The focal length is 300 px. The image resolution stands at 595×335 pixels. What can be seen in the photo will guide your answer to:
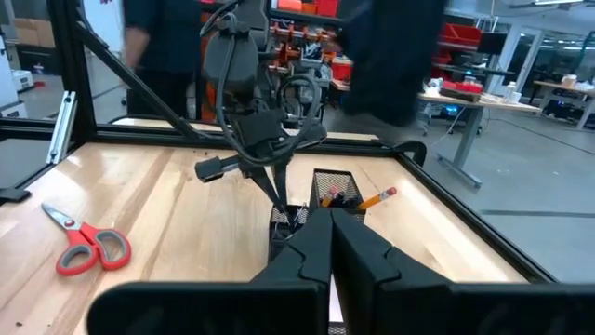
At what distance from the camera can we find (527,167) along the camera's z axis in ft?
10.825

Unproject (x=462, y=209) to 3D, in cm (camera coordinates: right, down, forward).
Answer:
(29.4, 7.4, 54.0)

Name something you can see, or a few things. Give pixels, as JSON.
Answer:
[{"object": "person", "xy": [390, 56]}]

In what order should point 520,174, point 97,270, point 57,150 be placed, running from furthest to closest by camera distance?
point 520,174
point 57,150
point 97,270

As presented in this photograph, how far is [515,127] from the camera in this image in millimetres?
4957

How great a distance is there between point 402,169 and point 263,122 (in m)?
0.453

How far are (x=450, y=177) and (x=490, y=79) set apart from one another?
1.835 m

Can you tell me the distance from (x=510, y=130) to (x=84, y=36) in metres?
5.564

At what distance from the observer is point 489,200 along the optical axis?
247.6cm

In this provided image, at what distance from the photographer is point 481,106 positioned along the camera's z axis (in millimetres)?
2368

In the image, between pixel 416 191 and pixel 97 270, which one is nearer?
pixel 97 270

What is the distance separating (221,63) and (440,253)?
0.393 meters

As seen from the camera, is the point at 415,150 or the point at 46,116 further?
the point at 46,116

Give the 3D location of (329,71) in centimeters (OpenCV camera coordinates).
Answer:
(21.8, -69.9, 216.2)

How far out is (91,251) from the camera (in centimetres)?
34.4

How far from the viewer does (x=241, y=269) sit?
364 millimetres

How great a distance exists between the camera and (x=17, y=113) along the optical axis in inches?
95.05

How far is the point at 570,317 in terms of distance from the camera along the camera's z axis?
1.38 inches
